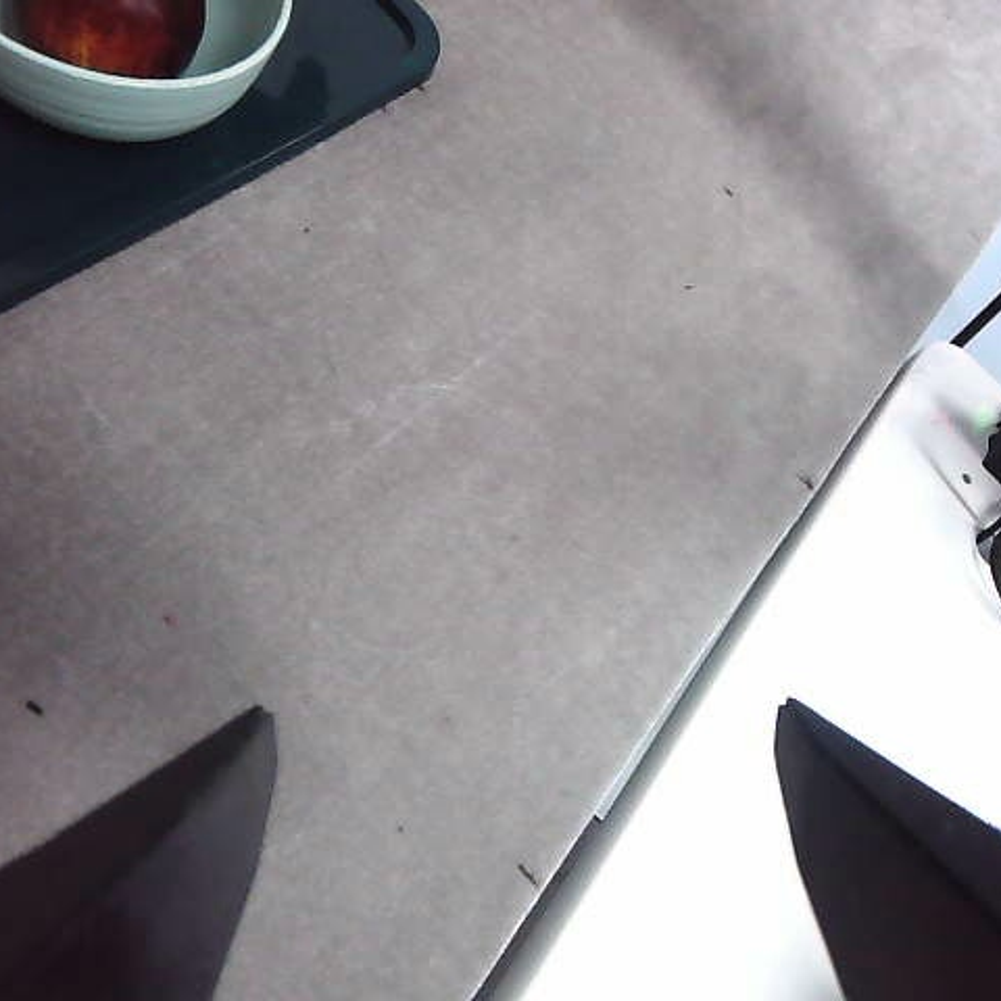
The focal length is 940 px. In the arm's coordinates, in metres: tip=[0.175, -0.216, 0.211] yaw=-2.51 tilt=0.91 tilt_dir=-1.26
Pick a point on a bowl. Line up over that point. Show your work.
Bowl: pixel (140, 96)
Going straight down, the gripper lands at: (292, 889)
Error right in the image ≈ -0.084 m
Error up in the image ≈ 0.221 m
Image right, in the arm's axes = (cos(yaw), sin(yaw)) = (cos(-2.51), sin(-2.51)) = (-0.807, -0.590)
Image up, in the arm's axes = (-sin(yaw), cos(yaw)) = (0.590, -0.807)
Move = error right * image right + error up * image up = -0.084 * (-0.807, -0.590) + 0.221 * (0.590, -0.807) = (0.198, -0.129) m
Goal = tip + move = (0.175, -0.216) + (0.198, -0.129) = (0.373, -0.345) m
Distance to move = sqrt(0.198^2 + (-0.129)^2) = 0.236 m
Lined up before moving (within 0.02 m)? 0.236 >= 0.02, so no
